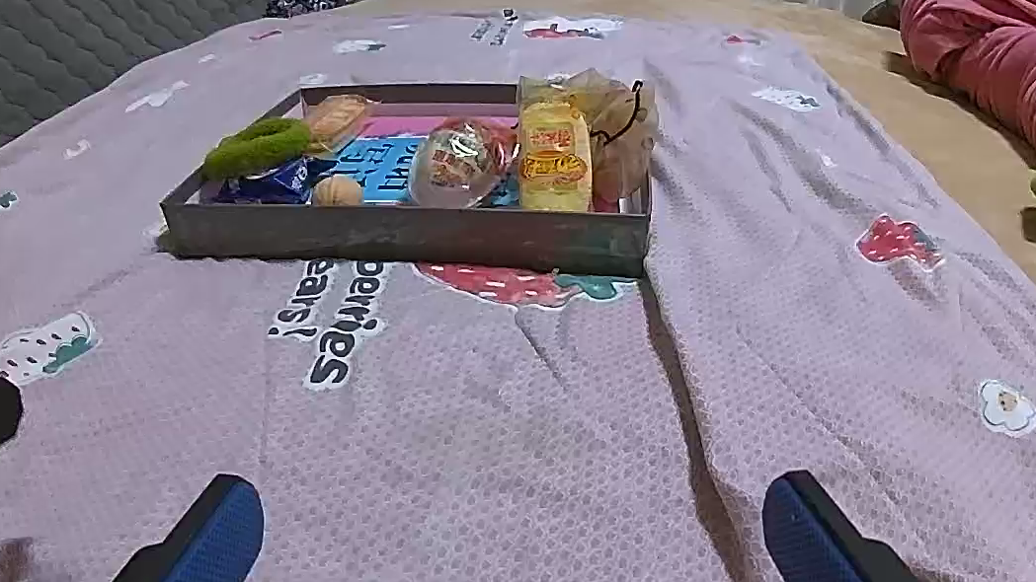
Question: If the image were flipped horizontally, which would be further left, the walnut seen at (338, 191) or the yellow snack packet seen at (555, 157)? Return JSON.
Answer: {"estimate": "the yellow snack packet"}

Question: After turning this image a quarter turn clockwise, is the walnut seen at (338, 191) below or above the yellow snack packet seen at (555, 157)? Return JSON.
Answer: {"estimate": "above"}

